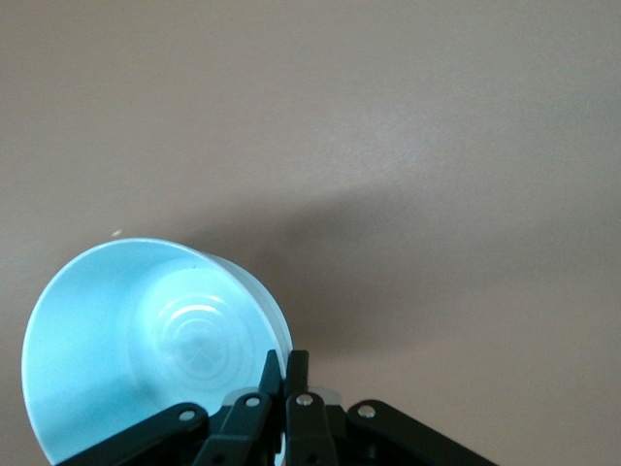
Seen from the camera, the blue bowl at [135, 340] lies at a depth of 19.9 cm.
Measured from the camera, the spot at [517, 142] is 25.9 cm away.
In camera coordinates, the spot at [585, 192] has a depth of 26.2 cm.
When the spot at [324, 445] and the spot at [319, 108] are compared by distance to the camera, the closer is the spot at [324, 445].
